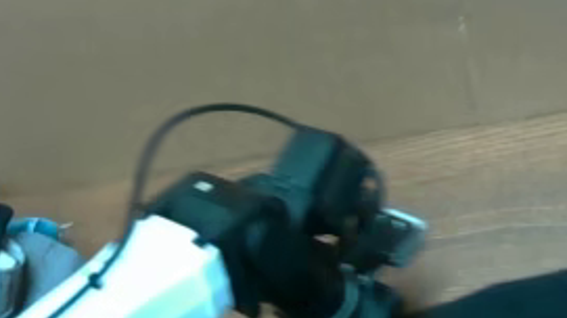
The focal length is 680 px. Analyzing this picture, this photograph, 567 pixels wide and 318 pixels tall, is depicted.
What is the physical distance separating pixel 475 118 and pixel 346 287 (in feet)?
1.114

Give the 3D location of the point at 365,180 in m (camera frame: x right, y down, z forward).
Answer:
(0.063, 0.017, 0.516)

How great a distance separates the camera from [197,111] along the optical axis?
2.635 ft

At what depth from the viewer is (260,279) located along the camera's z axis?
16.63 inches

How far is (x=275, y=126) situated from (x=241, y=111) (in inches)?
1.70

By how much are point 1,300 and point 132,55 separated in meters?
0.296

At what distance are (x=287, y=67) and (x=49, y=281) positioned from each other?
0.358 meters

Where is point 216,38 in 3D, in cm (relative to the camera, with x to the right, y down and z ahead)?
(-6.9, -12.5, 73.1)

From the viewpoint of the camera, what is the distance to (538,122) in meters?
0.730

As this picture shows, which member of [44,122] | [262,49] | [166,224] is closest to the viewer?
[166,224]

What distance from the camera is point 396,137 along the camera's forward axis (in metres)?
0.792

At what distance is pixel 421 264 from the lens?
659 millimetres

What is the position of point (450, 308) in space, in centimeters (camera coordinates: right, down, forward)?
(15.4, 13.7, 60.7)

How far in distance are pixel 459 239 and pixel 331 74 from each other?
226 mm

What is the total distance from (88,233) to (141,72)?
22.7 centimetres

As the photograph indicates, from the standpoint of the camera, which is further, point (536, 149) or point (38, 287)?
point (38, 287)

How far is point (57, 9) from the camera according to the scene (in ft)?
2.388

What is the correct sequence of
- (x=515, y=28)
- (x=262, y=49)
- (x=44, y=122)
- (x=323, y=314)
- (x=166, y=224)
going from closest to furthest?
1. (x=166, y=224)
2. (x=323, y=314)
3. (x=515, y=28)
4. (x=262, y=49)
5. (x=44, y=122)

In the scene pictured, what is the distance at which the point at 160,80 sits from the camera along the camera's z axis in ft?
2.581

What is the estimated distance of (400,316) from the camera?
62.1 cm

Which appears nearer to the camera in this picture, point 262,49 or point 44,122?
point 262,49

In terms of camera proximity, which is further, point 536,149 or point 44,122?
point 44,122

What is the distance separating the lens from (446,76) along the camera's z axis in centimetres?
73.0
